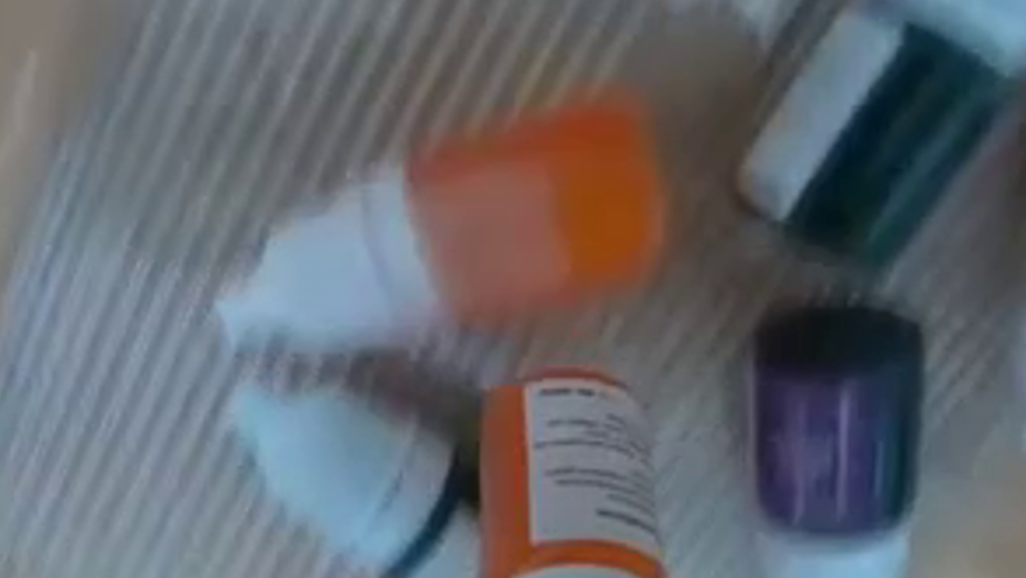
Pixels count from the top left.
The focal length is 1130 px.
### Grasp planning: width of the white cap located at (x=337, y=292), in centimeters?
1.6 centimeters

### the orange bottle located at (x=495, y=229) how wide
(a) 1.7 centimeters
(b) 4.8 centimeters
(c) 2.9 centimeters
(a) 1.7 centimeters

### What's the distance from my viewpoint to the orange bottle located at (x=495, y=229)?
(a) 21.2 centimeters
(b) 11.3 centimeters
(b) 11.3 centimeters

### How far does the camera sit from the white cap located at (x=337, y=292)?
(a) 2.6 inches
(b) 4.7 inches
(b) 4.7 inches

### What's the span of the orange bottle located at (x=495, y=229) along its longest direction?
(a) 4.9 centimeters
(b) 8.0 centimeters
(a) 4.9 centimeters

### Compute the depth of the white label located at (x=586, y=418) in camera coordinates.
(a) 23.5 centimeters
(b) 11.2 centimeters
(b) 11.2 centimeters

